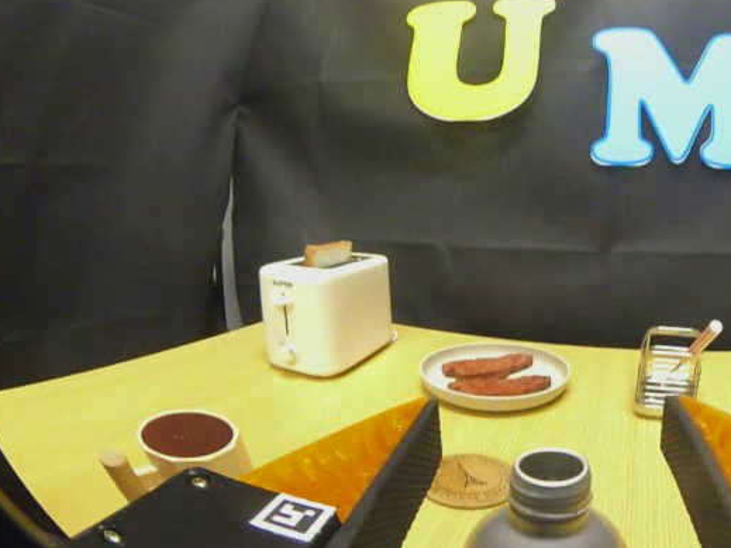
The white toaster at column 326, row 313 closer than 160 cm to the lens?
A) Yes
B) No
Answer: A
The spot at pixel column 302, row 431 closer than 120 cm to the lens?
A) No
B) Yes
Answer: B
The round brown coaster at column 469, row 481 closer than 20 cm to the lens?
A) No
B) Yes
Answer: A
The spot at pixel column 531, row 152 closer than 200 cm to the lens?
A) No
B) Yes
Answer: B
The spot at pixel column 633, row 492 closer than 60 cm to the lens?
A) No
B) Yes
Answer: B
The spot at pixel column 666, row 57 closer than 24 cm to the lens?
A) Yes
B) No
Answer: B
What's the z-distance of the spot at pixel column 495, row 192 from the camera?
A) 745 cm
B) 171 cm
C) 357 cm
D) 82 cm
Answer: D
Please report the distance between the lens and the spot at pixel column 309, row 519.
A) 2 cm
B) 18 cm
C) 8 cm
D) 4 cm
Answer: C
